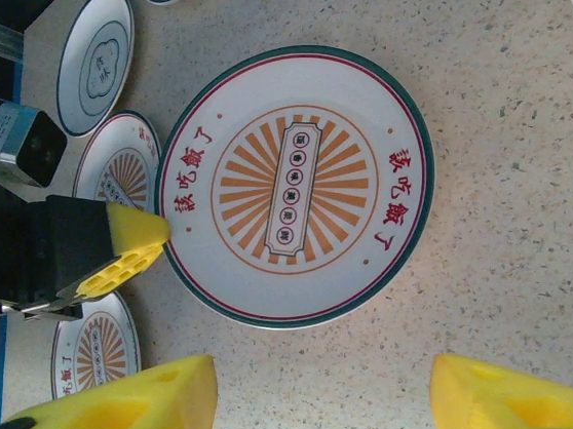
The grey-motif plate at (94, 63) is staying where it is; to get the green-rimmed plate at (296, 180) there, must it go farther from the camera or closer to it? -> farther
As the frame is displayed, does the grey-motif plate at (94, 63) sit down or up from the green-rimmed plate at (296, 180)? -> up
To place the grey-motif plate at (94, 63) at the horizontal centre of the image, should we move it left or right? -> right
In the picture, would the green-rimmed plate at (296, 180) be moved right or left to get to the grey-motif plate at (94, 63)? -> left
Please say whether the green-rimmed plate at (296, 180) is too wide for gripper fingers that open to 30 cm. Write 1 for yes and 0 for no. -> 0
